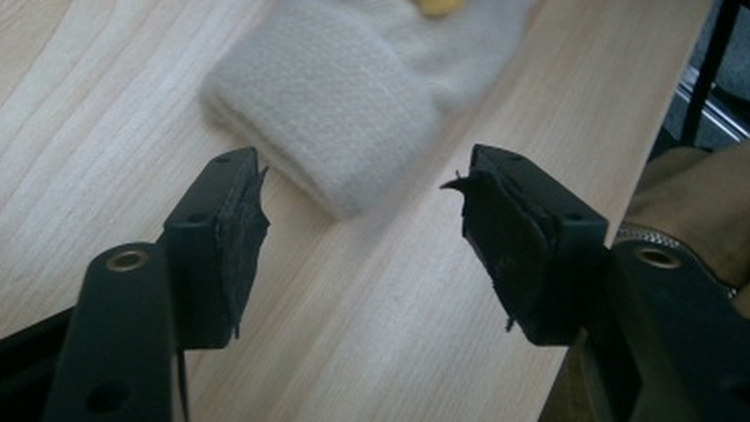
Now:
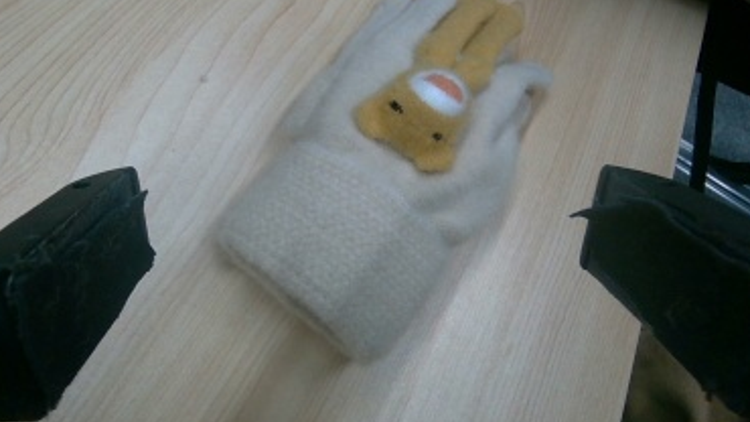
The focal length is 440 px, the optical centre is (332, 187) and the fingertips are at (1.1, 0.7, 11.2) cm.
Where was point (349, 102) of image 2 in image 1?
out of view
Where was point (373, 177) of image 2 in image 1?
[367, 30]
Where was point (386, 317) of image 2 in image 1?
[369, 173]
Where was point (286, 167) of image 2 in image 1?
[277, 17]
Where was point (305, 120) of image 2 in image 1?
out of view
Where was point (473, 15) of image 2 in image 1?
out of view
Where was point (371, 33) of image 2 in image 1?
out of view
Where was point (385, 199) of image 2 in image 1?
[377, 54]
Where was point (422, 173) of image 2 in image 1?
[425, 20]
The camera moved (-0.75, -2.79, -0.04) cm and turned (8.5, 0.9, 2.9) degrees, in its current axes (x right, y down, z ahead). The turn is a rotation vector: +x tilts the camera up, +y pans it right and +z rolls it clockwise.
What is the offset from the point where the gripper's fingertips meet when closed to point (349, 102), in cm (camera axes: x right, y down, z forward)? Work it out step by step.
Same point in image 1: out of view, so can't triangulate
Depth ≈ 17.2 cm
Right of the camera = (x - centre x) × depth / focal length = (349 - 332) × 17.2 / 440 = 0.7 cm
Down from the camera = (y - centre y) × depth / focal length = (102 - 187) × 17.2 / 440 = -3.3 cm
From the fingertips = (right, down, depth) - fingertips = (0.7, -3.3, 17.2) - (1.1, 0.7, 11.2) = (-0.4, -4.0, 6.0) cm
Is that point where the fingertips would close? no
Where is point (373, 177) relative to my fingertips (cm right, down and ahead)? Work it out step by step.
Same point in image 1: (367, 30)
Lens distortion: small
Without the rotation = (367, 30) rotated by (-8.5, -0.9, -2.9) degrees = (353, 99)
Disparity in y = 99 - 177 = -78 px
Pixels from centre = 99 - 187 = -88 px
Depth = (focal length × move down - pixels from centre × move ahead) / disparity = (440 × (-2.79) - (-88) × (-0.04)) / (-78) = (-1227.6 - 3.52) / (-78) = -1231.12 / (-78) = 15.8 cm
Right of the camera = (x - centre x) × depth / focal length = (373 - 332) × 15.8 / 440 = 1.5 cm
Down from the camera = (y - centre y) × depth / focal length = (177 - 187) × 15.8 / 440 = -0.4 cm
From the fingertips = (right, down, depth) - fingertips = (1.5, -0.4, 15.8) - (1.1, 0.7, 11.2) = (0.4, -1.1, 4.6) cm
Is that point where the fingertips would close? no
